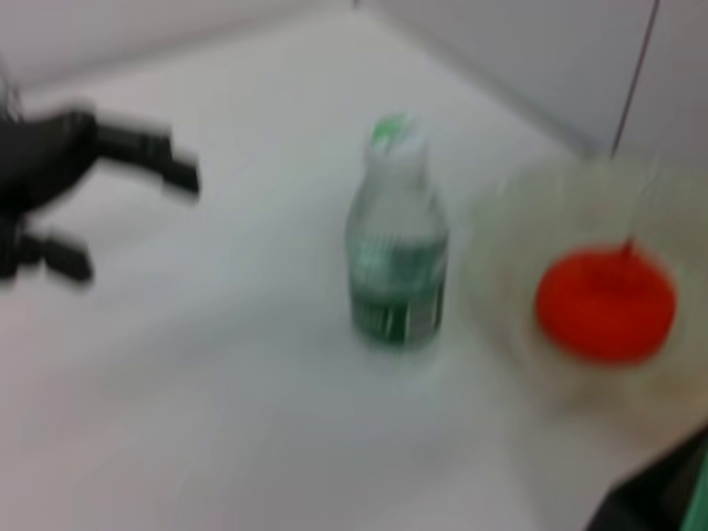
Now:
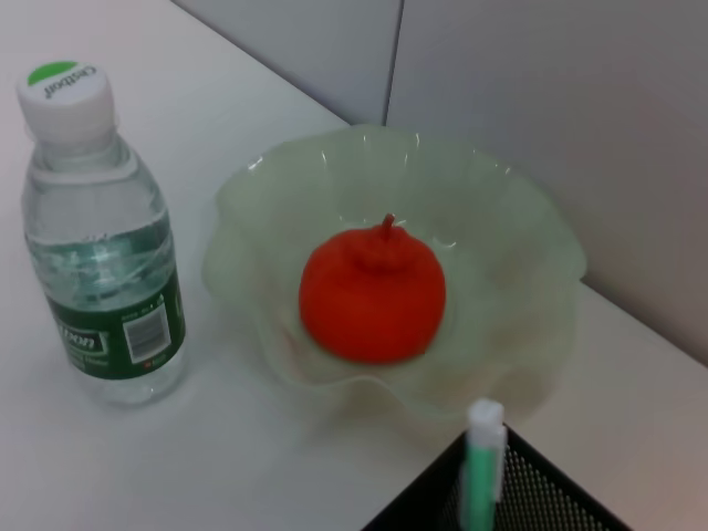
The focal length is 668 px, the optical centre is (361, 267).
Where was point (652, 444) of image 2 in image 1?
out of view
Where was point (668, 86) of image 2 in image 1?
out of view
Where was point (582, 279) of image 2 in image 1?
out of view
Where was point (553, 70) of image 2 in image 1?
out of view
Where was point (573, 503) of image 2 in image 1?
out of view
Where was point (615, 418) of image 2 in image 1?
out of view
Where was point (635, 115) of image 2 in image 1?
out of view
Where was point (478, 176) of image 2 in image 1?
out of view
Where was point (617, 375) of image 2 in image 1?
out of view
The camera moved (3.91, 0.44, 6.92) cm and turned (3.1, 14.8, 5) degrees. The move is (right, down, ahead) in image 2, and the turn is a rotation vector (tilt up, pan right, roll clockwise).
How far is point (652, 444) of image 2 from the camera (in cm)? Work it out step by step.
In image 1: out of view, so can't triangulate
Estimated depth: about 37.1 cm
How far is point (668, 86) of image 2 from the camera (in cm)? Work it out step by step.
In image 1: out of view, so can't triangulate
Estimated depth: about 35.0 cm
